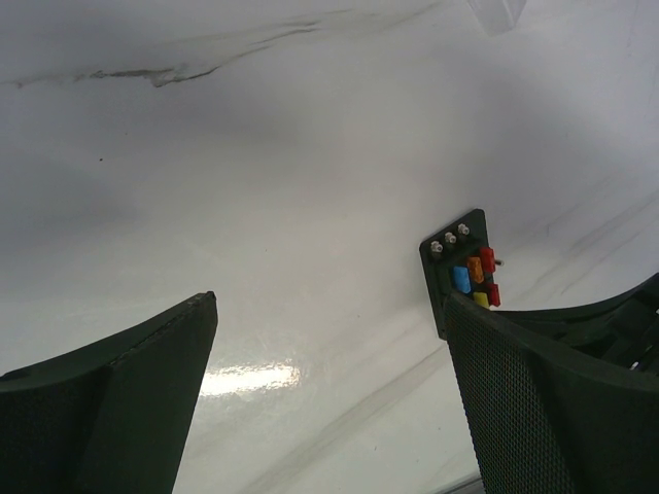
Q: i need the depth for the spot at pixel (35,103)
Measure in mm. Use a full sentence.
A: The estimated depth of the spot at pixel (35,103) from the camera is 154 mm.
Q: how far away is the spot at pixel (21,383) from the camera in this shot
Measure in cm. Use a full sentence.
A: The spot at pixel (21,383) appears at a camera distance of 6.9 cm.
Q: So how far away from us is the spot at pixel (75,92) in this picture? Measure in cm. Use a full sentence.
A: The spot at pixel (75,92) is at a depth of 16.1 cm.
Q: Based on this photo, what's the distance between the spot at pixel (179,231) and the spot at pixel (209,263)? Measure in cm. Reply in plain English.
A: Straight-line distance, the spot at pixel (179,231) to the spot at pixel (209,263): 2.2 cm.
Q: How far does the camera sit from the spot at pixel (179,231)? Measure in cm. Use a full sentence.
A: In this image, the depth of the spot at pixel (179,231) is roughly 19.2 cm.
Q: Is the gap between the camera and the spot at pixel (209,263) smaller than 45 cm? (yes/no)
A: yes
